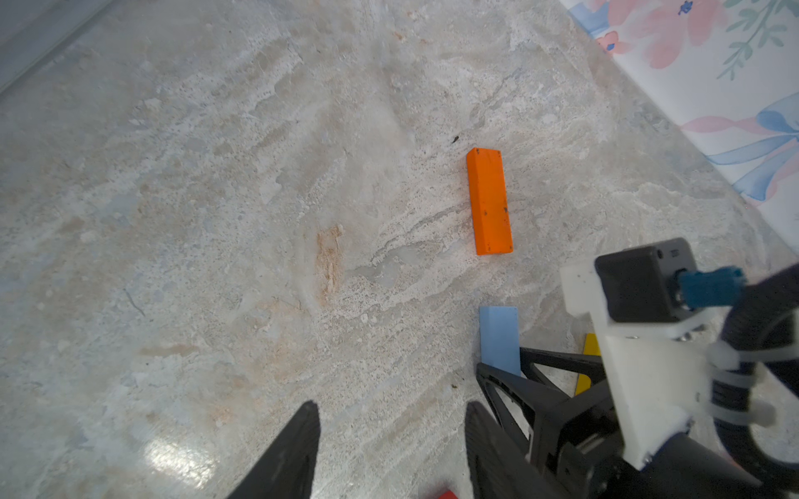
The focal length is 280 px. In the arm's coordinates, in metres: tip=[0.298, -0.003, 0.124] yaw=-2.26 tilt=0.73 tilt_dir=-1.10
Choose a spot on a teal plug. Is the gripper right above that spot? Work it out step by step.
Teal plug: at (713, 287)
Where the gripper would land: (342, 359)
Offset right in the picture ≈ 0.120 m
Offset up in the picture ≈ 0.040 m
Picture right, in the arm's axes = (cos(yaw), sin(yaw)) = (cos(-2.26), sin(-2.26)) = (-0.636, -0.772)
Picture up, in the arm's axes = (-sin(yaw), cos(yaw)) = (0.772, -0.636)
Move = offset right · picture right + offset up · picture up = 0.120 · (-0.636, -0.772) + 0.040 · (0.772, -0.636) = (-0.045, -0.118) m
Goal = tip + move = (0.298, -0.003) + (-0.045, -0.118) = (0.253, -0.121) m
Length of the move = √((-0.045)² + (-0.118)²) = 0.126 m
Lined up (within 0.02 m)? 0.126 ≥ 0.02, so no
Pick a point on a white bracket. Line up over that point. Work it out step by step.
White bracket: at (635, 380)
Where the gripper would land: (342, 359)
Offset right in the picture ≈ 0.116 m
Offset up in the picture ≈ 0.001 m
Picture right, in the arm's axes = (cos(yaw), sin(yaw)) = (cos(-2.26), sin(-2.26)) = (-0.636, -0.772)
Picture up, in the arm's axes = (-sin(yaw), cos(yaw)) = (0.772, -0.636)
Move = offset right · picture right + offset up · picture up = 0.116 · (-0.636, -0.772) + 0.001 · (0.772, -0.636) = (-0.073, -0.090) m
Goal = tip + move = (0.298, -0.003) + (-0.073, -0.090) = (0.225, -0.093) m
Length of the move = √((-0.073)² + (-0.090)²) = 0.116 m
Lined up already (within 0.02 m)? 0.116 ≥ 0.02, so no
